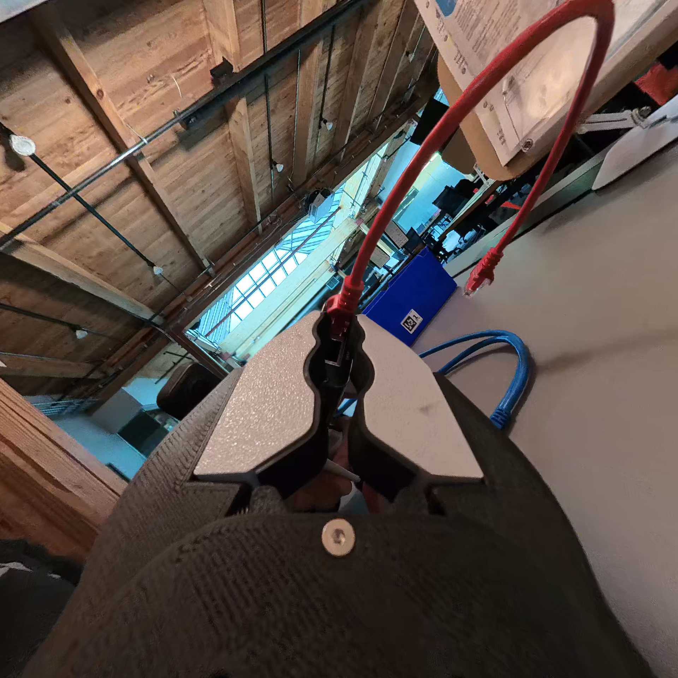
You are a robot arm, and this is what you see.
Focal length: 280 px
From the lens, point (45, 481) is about 617 millimeters away.
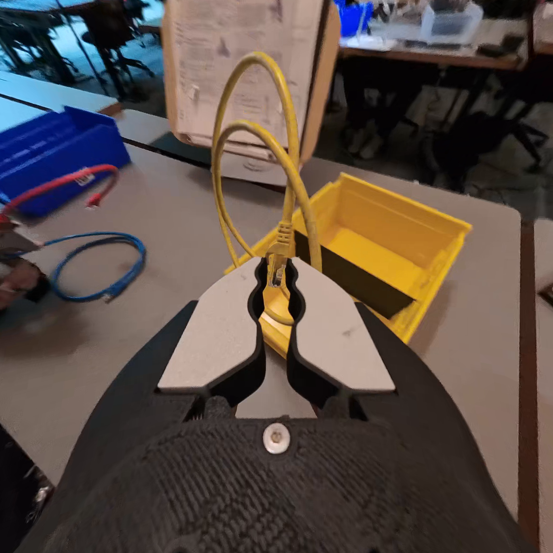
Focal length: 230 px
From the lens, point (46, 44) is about 2745 millimeters away.
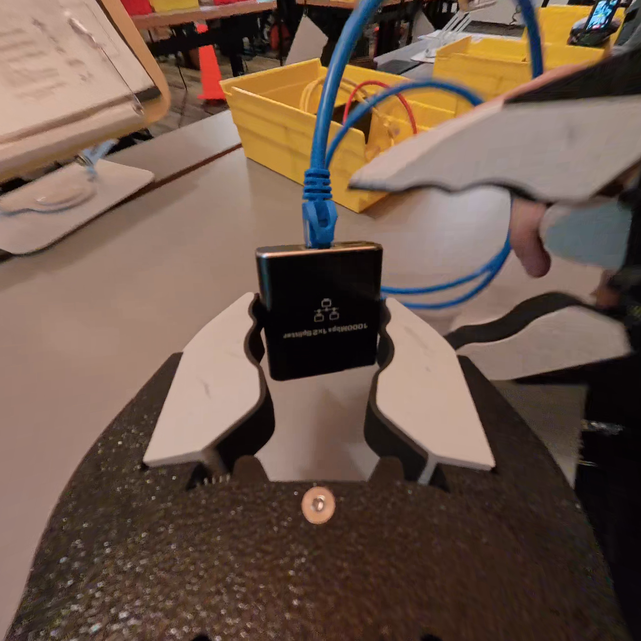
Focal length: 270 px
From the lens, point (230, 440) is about 64 millimeters away.
